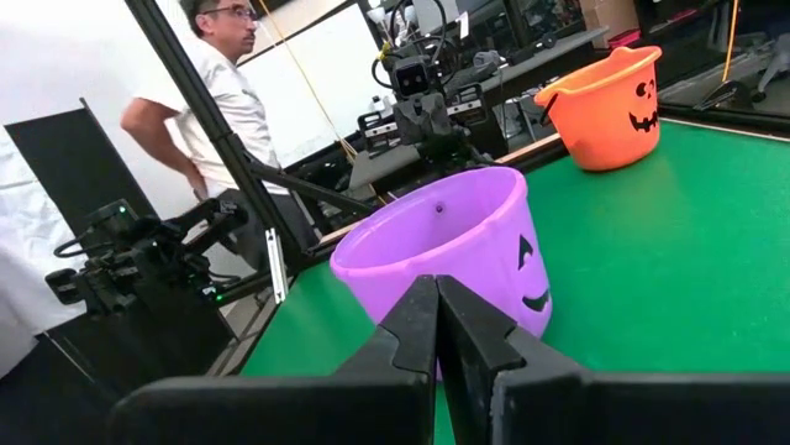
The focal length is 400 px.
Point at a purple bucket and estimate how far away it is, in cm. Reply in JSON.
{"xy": [475, 209], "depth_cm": 40.8}
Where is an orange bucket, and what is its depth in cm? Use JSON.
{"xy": [599, 103], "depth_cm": 52.1}
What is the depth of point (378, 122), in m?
0.586
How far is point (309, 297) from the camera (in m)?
0.679
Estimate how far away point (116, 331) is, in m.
2.056
